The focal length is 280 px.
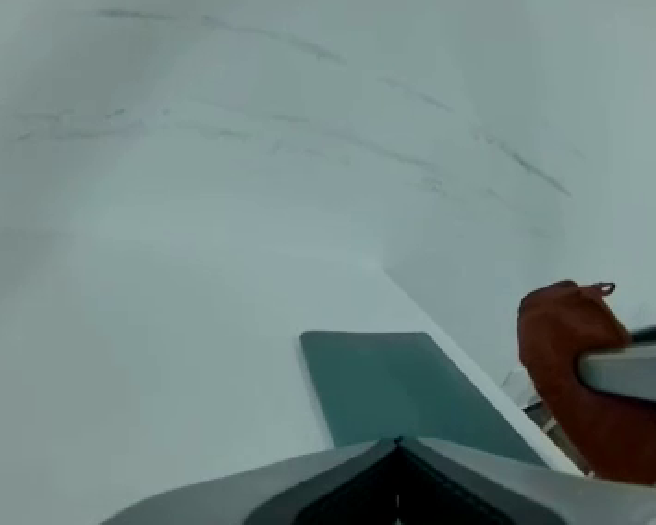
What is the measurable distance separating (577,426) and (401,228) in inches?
16.93

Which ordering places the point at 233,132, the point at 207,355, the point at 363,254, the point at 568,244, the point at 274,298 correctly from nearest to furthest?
1. the point at 207,355
2. the point at 274,298
3. the point at 233,132
4. the point at 363,254
5. the point at 568,244

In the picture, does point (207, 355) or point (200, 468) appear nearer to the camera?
point (200, 468)

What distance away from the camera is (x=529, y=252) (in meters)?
0.63

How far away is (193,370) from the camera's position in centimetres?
20.8

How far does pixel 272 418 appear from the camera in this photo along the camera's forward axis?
17.9 cm

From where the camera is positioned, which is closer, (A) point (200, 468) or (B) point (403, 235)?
(A) point (200, 468)

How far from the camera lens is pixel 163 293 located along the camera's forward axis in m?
0.30

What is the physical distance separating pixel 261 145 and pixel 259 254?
0.16 meters

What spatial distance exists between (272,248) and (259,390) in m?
0.28

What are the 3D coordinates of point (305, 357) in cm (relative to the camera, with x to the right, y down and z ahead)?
(-2.1, 8.0, 23.3)

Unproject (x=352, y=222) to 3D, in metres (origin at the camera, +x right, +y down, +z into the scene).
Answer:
(0.039, -0.068, 0.479)

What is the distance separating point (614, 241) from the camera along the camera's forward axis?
0.76 meters

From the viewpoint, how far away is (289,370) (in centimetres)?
22.9

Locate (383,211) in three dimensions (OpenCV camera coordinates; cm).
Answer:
(9.4, -9.1, 48.5)

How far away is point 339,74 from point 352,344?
375 mm

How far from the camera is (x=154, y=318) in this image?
0.839ft

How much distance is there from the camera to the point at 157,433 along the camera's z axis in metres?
0.15

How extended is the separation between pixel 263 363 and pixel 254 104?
1.101 ft

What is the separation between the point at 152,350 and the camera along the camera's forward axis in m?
0.22

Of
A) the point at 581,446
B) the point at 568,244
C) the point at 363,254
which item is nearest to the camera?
the point at 581,446

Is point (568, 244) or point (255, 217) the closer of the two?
point (255, 217)

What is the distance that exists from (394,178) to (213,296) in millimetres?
335
